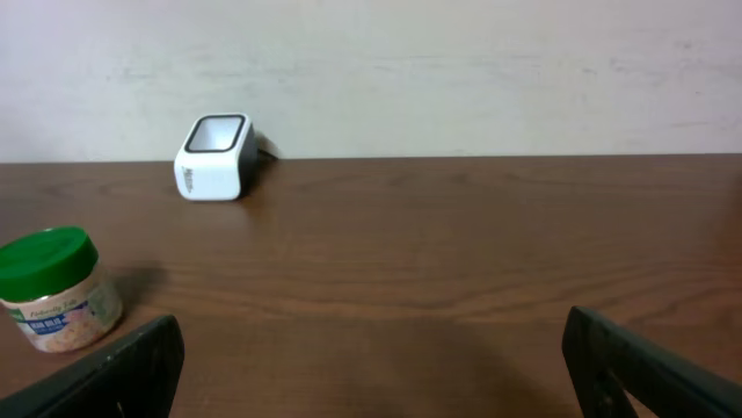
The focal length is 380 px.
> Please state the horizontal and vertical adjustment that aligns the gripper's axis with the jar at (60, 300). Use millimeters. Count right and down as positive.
-230, 107
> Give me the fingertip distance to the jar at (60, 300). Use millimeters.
295
